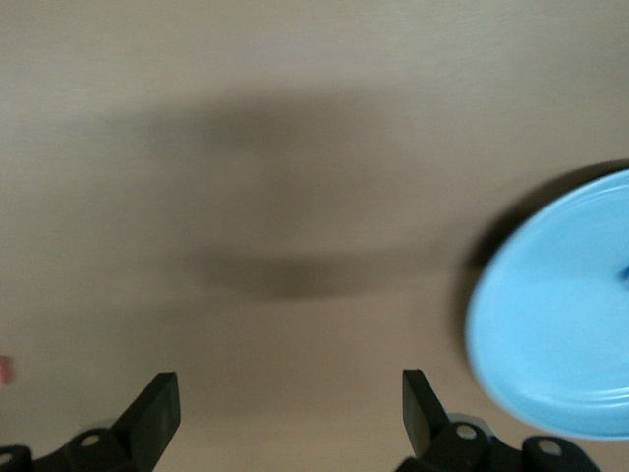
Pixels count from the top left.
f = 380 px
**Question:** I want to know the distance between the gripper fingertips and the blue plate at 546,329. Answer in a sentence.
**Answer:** The separation between the fingertips and the blue plate at 546,329 measures 0.193 metres.

